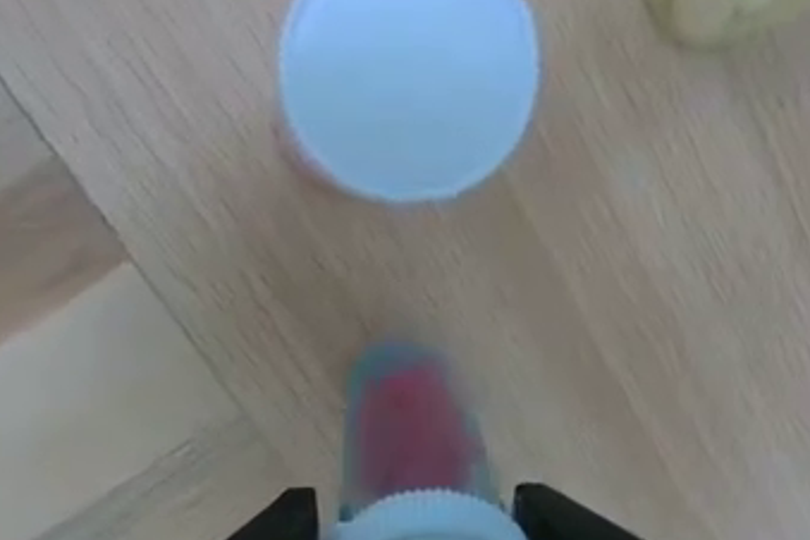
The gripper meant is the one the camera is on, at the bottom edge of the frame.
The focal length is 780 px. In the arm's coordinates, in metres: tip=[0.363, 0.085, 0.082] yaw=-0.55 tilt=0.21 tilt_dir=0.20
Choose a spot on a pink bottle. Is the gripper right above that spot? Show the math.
Pink bottle: at (414, 524)
Going straight down, the gripper lands at: (415, 522)
Error right in the picture ≈ -0.006 m
Error up in the picture ≈ 0.009 m
Picture right, in the arm's axes = (cos(yaw), sin(yaw)) = (cos(-0.55), sin(-0.55)) = (0.853, -0.523)
Picture up, in the arm's axes = (-sin(yaw), cos(yaw)) = (0.523, 0.853)
Move = error right · picture right + error up · picture up = -0.006 · (0.853, -0.523) + 0.009 · (0.523, 0.853) = (0.000, 0.011) m
Goal = tip + move = (0.363, 0.085) + (0.000, 0.011) = (0.363, 0.096) m
Length of the move = √(0.000² + 0.011²) = 0.011 m
Lined up (within 0.02 m)? 0.011 < 0.02, so yes
